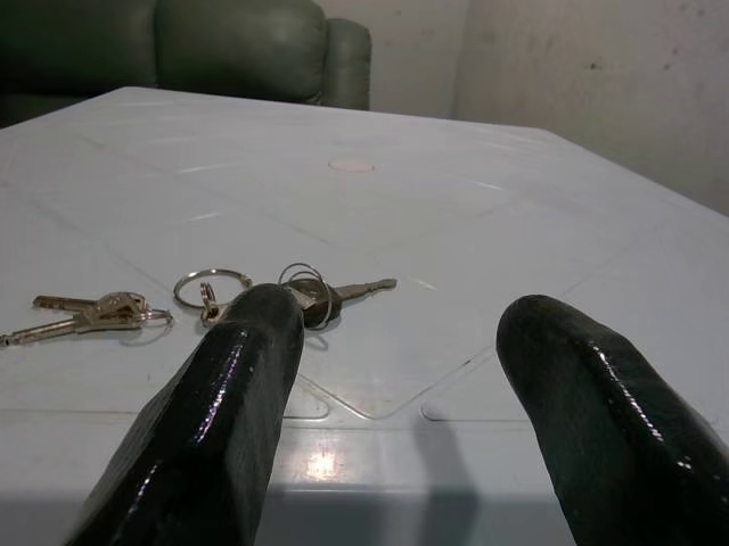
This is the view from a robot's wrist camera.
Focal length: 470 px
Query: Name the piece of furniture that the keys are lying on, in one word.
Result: Table
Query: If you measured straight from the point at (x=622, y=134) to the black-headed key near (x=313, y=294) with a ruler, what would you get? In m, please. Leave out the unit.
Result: 0.81
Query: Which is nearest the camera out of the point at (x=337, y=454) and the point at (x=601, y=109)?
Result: point at (x=337, y=454)
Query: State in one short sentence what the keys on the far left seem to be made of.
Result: They seem to be made of metal.
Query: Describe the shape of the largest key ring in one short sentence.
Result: It is a round, open loop.
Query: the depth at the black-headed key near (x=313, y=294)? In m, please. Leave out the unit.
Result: 0.25
